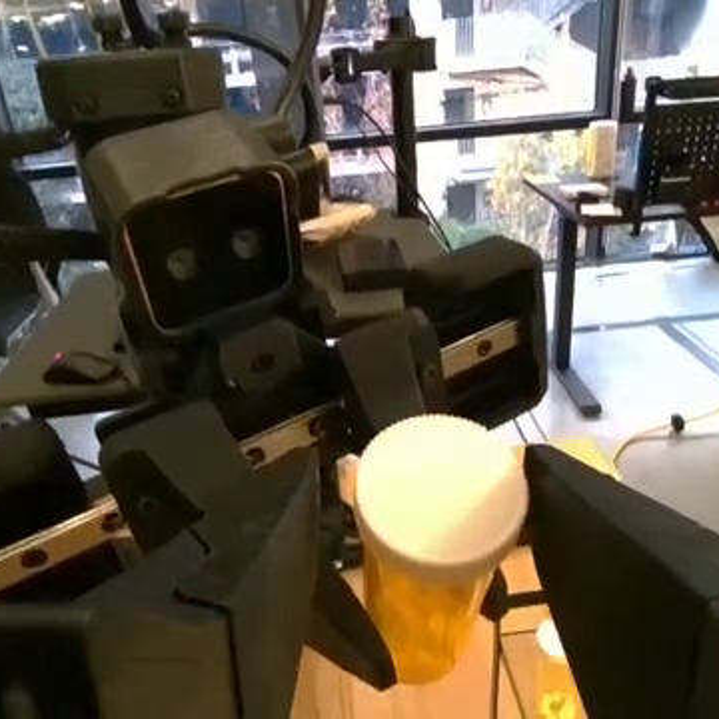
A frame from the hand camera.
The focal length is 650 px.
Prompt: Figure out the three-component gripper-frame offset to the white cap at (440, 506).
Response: right 0.000 m, then down 0.000 m, then back 0.011 m

